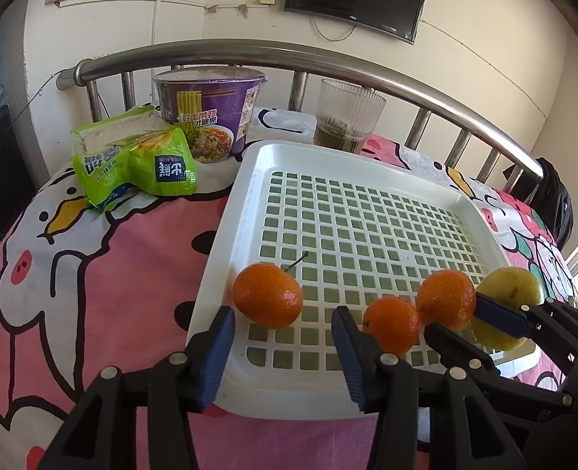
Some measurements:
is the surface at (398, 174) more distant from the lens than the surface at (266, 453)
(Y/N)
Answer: Y
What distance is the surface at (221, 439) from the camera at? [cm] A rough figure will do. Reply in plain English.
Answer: The depth is 9 centimetres.
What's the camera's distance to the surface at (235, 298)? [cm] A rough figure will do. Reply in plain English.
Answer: Approximately 12 centimetres.
